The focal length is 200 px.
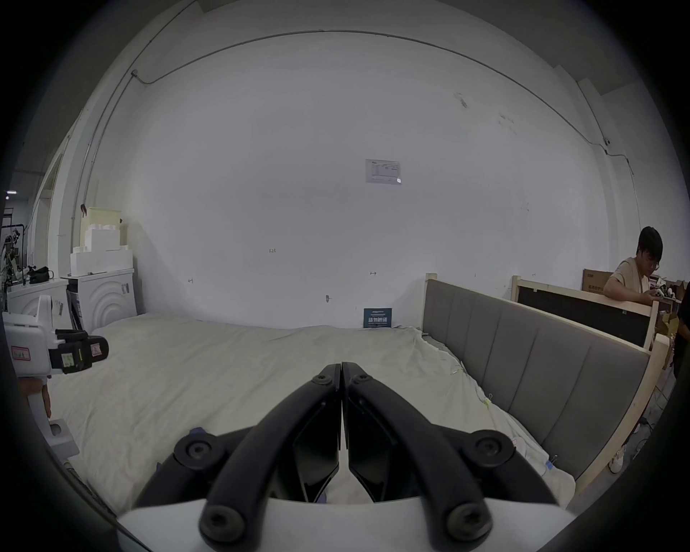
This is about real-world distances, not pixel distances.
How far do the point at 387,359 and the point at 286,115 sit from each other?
5.209 ft

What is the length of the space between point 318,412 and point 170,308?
1.735m

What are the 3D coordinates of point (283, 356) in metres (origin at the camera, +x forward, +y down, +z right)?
(0.797, 0.340, -0.262)

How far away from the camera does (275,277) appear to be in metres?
1.193

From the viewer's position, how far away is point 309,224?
3.844 ft

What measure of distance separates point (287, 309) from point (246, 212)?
0.660 meters

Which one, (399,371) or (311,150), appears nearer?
(399,371)

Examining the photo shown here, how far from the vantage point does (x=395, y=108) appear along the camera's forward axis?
1.099 metres

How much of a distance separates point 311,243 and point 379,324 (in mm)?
653

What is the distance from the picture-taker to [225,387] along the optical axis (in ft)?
1.753

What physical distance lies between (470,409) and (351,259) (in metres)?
0.966

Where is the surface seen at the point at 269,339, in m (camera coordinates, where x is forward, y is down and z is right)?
(0.967, 0.324, -0.390)

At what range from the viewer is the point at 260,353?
2.650 feet

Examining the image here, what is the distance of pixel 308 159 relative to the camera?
1.125 m

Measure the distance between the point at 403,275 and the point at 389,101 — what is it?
4.132 ft

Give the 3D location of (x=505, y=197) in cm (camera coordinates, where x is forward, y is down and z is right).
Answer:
(119.7, -61.9, 125.2)

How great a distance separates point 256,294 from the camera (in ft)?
3.919

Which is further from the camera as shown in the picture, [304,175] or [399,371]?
[304,175]

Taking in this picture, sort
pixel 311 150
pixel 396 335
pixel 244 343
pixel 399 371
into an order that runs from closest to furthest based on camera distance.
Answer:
pixel 399 371 → pixel 244 343 → pixel 396 335 → pixel 311 150

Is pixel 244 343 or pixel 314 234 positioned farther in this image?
pixel 314 234

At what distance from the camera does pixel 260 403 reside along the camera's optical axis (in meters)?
0.495

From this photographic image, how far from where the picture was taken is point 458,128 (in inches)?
44.37

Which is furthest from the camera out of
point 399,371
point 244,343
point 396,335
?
point 396,335
